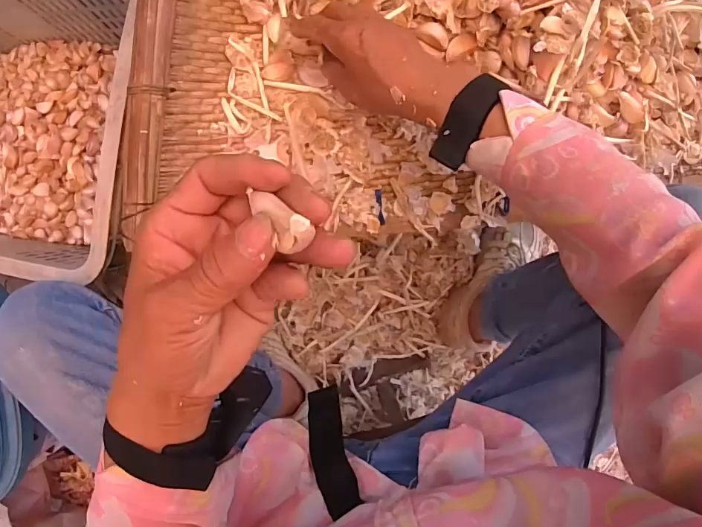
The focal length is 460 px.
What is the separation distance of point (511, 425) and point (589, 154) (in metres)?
0.23

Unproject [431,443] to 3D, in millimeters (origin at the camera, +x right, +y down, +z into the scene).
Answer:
(66, 141, 338)

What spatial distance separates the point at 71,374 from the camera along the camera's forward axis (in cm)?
31.4

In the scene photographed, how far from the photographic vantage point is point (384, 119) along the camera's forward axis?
15.27 inches

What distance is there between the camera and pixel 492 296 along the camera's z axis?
568 millimetres

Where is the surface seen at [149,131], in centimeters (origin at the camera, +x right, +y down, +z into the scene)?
(-16.1, -10.6, 33.3)

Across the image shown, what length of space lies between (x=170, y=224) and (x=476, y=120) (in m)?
0.20

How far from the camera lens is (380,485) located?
329 millimetres

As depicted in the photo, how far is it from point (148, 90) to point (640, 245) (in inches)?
14.32

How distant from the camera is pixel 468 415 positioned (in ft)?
1.21

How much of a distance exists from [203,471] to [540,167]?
26.1 cm

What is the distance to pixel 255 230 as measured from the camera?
165 mm

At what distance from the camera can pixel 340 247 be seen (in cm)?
16.6

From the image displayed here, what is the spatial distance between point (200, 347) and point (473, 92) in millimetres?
222

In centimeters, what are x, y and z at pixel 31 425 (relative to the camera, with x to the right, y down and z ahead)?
(-33.0, 18.1, 37.5)

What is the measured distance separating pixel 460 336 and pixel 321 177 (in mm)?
385

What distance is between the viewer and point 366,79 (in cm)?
30.7

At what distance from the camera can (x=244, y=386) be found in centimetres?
25.9
